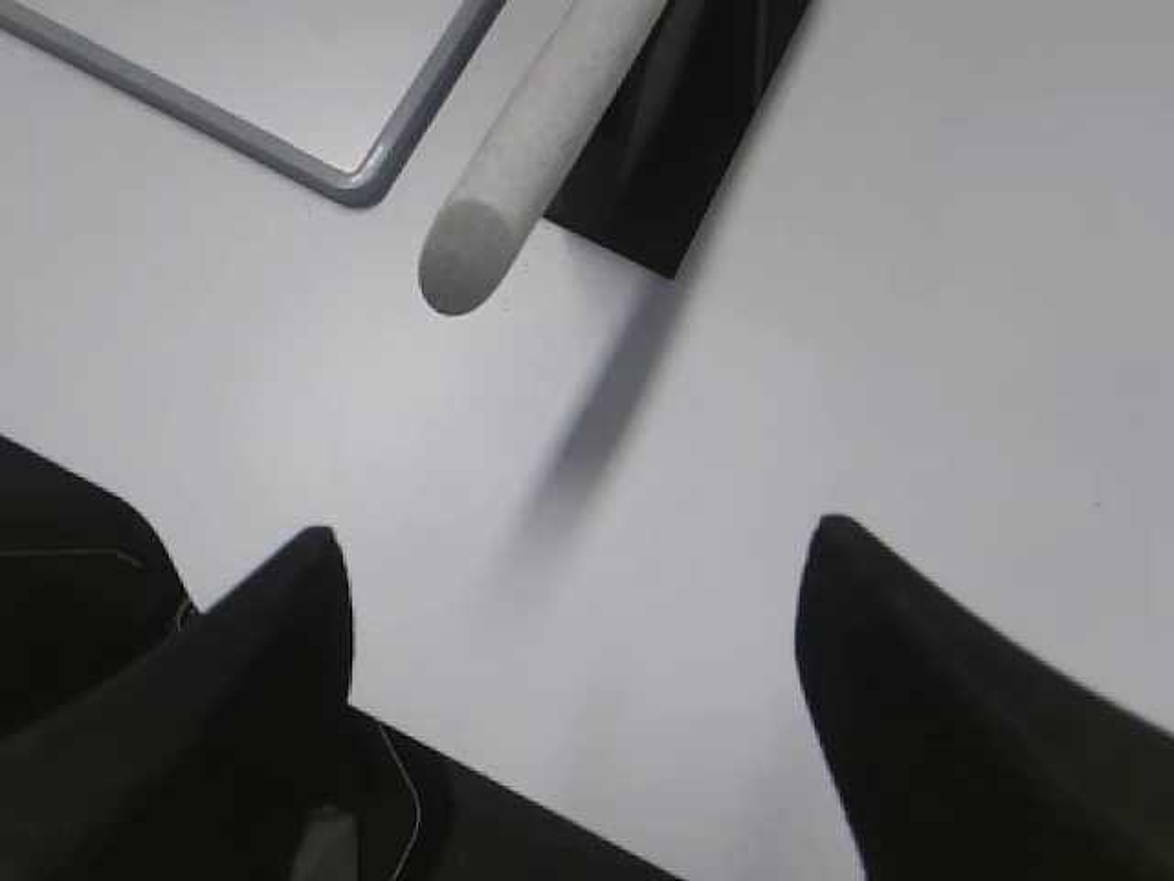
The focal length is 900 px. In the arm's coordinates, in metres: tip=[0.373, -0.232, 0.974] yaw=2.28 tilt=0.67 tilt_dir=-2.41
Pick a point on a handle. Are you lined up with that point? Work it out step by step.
Handle: at (556, 109)
Spot straight below the gripper: (585, 618)
Offset right in the image ≈ -0.004 m
Offset up in the image ≈ 0.098 m
Image right, in the arm's axes = (cos(yaw), sin(yaw)) = (cos(2.28), sin(2.28)) = (-0.651, 0.759)
Image up, in the arm's axes = (-sin(yaw), cos(yaw)) = (-0.759, -0.651)
Move = offset right × image right + offset up × image up = -0.004 × (-0.651, 0.759) + 0.098 × (-0.759, -0.651) = (-0.072, -0.067) m
Target = tip + move = (0.373, -0.232) + (-0.072, -0.067) = (0.301, -0.299) m
Length of the move = √((-0.072)² + (-0.067)²) = 0.098 m
Lined up (within 0.02 m)? 0.098 ≥ 0.02, so no
